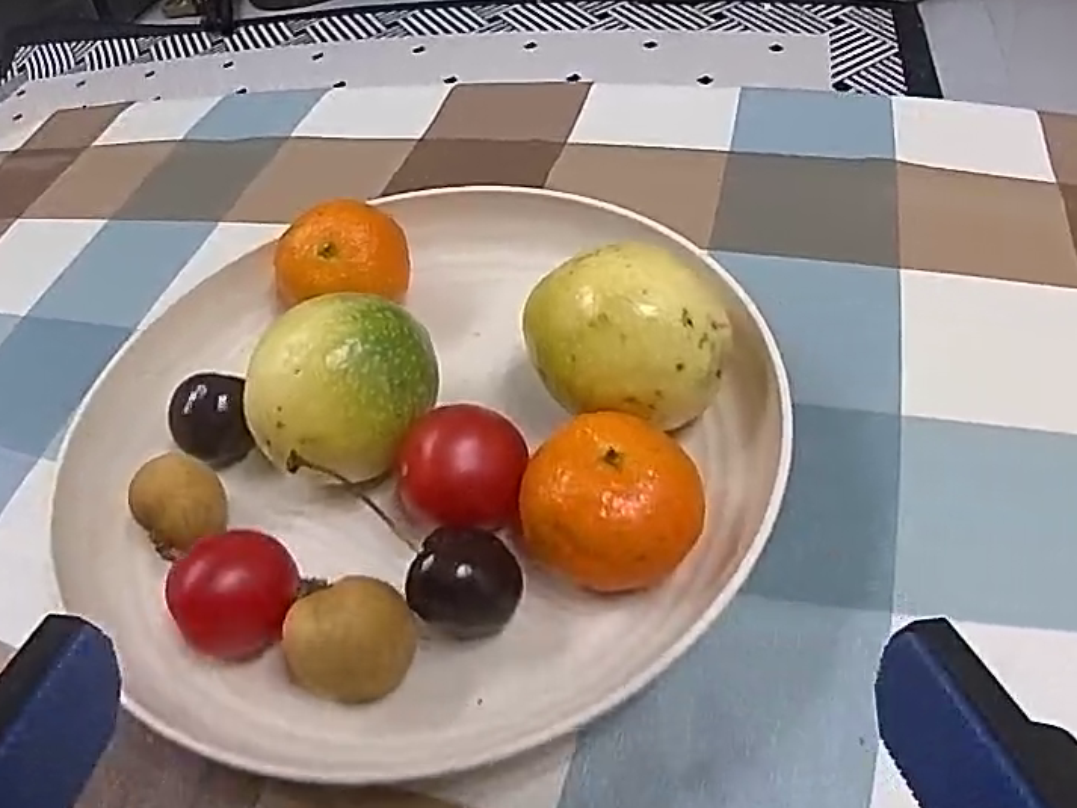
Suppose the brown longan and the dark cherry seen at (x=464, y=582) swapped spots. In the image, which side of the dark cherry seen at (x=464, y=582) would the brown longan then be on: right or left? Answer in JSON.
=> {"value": "right"}
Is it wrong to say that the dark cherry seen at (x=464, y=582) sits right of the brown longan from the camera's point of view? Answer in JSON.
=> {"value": "no"}
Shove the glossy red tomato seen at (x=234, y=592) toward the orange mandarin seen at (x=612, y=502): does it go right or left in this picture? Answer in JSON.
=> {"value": "right"}
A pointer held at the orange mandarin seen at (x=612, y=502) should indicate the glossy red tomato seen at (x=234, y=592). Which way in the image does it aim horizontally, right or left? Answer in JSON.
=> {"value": "left"}
